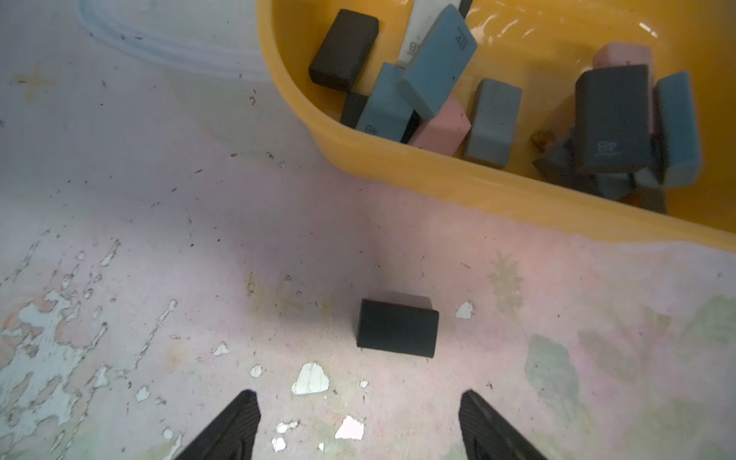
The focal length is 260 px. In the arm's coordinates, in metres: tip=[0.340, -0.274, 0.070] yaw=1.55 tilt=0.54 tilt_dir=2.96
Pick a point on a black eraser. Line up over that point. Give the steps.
Black eraser: pixel (395, 334)
Where the gripper would land: (353, 343)
Offset right in the image: about 0.024 m
Offset up in the image: about 0.004 m
Image right, in the arm's axes = (cos(yaw), sin(yaw)) = (cos(1.55), sin(1.55)) = (0.021, 1.000)
Image up, in the arm's axes = (-sin(yaw), cos(yaw)) = (-1.000, 0.021)
Move = offset right * image right + offset up * image up = 0.024 * (0.021, 1.000) + 0.004 * (-1.000, 0.021) = (-0.003, 0.024) m
Target = tip + move = (0.340, -0.274) + (-0.003, 0.024) = (0.337, -0.250) m
Length of the move = sqrt((-0.003)^2 + 0.024^2) = 0.024 m
Lined up before the move (within 0.02 m)? 0.024 >= 0.02, so no
